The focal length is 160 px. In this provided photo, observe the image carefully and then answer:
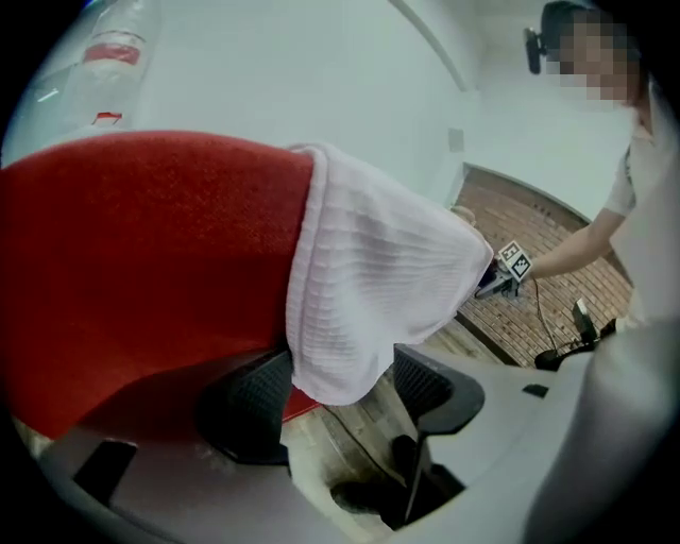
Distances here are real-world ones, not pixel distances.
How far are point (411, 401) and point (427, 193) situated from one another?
5.499ft

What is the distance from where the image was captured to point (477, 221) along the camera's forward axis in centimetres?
121.7

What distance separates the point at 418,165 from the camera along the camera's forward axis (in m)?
1.077

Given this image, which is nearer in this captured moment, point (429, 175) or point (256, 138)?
point (256, 138)

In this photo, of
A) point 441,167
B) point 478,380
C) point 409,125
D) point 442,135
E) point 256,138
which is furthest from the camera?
point 441,167

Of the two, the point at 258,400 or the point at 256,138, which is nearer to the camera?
the point at 258,400

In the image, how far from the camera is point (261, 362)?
0.062m

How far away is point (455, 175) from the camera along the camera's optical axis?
117.0 cm

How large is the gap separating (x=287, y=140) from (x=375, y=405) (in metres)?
1.280

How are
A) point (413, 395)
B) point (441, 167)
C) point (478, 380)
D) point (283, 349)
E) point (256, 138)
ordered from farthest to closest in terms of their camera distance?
point (441, 167)
point (256, 138)
point (283, 349)
point (413, 395)
point (478, 380)

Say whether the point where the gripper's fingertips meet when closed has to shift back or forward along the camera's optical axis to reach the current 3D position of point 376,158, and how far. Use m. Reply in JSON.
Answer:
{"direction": "forward", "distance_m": 0.757}

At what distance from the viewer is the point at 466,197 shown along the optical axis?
4.151ft

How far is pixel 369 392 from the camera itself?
66.7 cm

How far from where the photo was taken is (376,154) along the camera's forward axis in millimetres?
851

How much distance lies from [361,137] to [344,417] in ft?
4.535

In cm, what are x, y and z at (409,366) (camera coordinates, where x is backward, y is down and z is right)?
(-6.9, 4.7, 3.2)

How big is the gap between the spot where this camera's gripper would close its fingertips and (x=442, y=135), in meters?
1.742

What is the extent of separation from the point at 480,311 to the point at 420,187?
1.316m

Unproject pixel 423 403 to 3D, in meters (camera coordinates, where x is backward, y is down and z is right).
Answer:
(-0.056, 0.061, 0.036)

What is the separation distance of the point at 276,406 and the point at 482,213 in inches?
71.68

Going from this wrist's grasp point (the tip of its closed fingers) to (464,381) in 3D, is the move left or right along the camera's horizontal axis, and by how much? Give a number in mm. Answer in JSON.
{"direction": "right", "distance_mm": 35}

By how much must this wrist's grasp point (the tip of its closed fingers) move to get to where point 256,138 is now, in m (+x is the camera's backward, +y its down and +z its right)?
(-0.397, -0.598, -0.372)

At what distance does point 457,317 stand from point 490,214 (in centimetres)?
107.0

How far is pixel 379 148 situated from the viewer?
2.742ft

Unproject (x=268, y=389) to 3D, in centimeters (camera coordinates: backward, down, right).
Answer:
(-6.1, 5.7, -3.6)

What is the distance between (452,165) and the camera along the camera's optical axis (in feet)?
3.825
